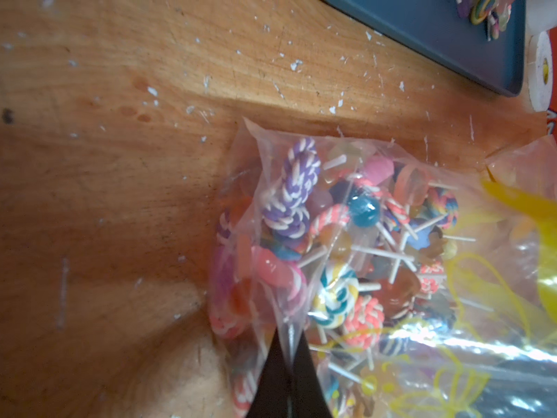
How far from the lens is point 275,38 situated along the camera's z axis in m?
0.12

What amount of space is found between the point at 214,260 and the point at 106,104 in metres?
0.07

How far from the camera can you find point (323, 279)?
0.10 metres

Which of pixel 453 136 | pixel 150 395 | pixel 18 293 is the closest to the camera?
pixel 18 293

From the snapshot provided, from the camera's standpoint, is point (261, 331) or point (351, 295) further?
point (351, 295)

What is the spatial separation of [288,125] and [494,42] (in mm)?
308

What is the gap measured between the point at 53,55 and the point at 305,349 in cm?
12.1

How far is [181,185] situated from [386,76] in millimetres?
156

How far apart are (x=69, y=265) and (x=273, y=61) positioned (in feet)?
0.38

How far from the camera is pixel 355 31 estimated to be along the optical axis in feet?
0.47

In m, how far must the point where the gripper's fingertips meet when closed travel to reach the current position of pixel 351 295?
0.04

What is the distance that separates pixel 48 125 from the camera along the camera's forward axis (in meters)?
0.08

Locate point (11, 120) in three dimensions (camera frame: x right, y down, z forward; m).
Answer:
(-0.080, -0.025, 0.072)

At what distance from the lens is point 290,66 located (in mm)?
122

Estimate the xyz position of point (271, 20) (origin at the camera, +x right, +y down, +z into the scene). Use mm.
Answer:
(-3, -89, 115)

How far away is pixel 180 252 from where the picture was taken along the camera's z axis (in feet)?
0.33

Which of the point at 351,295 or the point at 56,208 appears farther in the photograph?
the point at 351,295

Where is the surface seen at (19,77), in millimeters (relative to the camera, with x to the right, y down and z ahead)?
(-79, -37, 73)

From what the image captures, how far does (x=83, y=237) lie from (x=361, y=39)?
0.18 metres

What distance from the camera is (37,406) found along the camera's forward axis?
0.262 feet

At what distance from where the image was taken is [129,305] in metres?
0.09

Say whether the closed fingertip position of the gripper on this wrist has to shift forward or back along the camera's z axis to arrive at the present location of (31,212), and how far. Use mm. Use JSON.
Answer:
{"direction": "back", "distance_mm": 21}

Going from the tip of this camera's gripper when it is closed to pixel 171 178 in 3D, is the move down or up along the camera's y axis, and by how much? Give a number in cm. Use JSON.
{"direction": "up", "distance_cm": 6.0}

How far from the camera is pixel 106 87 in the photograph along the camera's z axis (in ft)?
0.27

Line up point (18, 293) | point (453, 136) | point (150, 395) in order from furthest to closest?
1. point (453, 136)
2. point (150, 395)
3. point (18, 293)

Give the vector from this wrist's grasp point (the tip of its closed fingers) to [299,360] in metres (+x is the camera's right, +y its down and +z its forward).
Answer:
(0.003, -0.004, -0.023)
